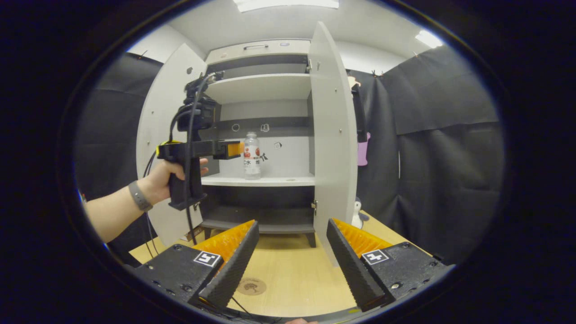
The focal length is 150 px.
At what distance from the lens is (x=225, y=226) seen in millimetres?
515

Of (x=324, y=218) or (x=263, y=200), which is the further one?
(x=263, y=200)

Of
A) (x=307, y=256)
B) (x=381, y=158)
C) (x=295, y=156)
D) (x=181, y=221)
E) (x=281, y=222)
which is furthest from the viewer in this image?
(x=381, y=158)

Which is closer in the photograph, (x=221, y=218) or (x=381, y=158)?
(x=221, y=218)

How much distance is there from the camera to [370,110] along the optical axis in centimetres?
93.8

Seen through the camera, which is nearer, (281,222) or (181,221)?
(181,221)

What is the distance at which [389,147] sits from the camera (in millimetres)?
923

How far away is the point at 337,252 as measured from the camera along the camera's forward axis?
0.10 meters

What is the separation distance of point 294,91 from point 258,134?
30.1 centimetres

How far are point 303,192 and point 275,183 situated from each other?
0.33 metres

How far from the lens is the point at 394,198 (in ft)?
3.11

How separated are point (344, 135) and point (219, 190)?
0.72m

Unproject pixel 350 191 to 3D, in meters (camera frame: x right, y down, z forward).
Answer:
(0.111, 0.052, 0.237)

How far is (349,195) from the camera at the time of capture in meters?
0.24

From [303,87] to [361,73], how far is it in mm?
917

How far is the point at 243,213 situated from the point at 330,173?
0.52 meters

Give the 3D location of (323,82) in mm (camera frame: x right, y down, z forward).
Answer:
(96, -260, 326)

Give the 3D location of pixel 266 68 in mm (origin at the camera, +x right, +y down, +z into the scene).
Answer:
(-109, -544, 550)

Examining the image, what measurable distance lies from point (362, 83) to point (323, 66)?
0.96 meters

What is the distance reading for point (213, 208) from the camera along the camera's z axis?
635mm

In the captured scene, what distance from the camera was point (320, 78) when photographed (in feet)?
1.12

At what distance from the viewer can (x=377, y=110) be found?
92.1 cm

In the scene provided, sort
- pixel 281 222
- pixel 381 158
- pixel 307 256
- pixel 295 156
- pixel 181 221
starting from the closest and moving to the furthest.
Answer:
pixel 181 221 → pixel 307 256 → pixel 281 222 → pixel 295 156 → pixel 381 158
